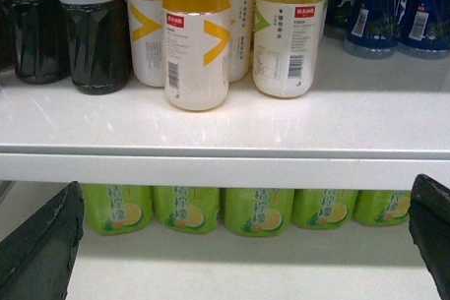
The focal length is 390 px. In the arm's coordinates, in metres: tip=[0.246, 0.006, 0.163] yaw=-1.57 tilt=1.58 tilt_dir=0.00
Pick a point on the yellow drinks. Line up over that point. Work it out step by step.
Yellow drinks: pixel (196, 6)
Where the gripper would land: below the image
Offset right in the image ≈ -0.022 m
Offset up in the image ≈ 0.259 m
Image right, in the arm's axes = (cos(yaw), sin(yaw)) = (cos(-1.57), sin(-1.57)) = (0.001, -1.000)
Image up, in the arm's axes = (-sin(yaw), cos(yaw)) = (1.000, 0.001)
Move = offset right × image right + offset up × image up = -0.022 × (0.001, -1.000) + 0.259 × (1.000, 0.001) = (0.259, 0.022) m
New position = tip + move = (0.246, 0.006) + (0.259, 0.022) = (0.505, 0.028) m
Distance to move = √(0.259² + 0.022²) = 0.260 m
Already lined up (within 0.02 m)? 0.260 ≥ 0.02, so no
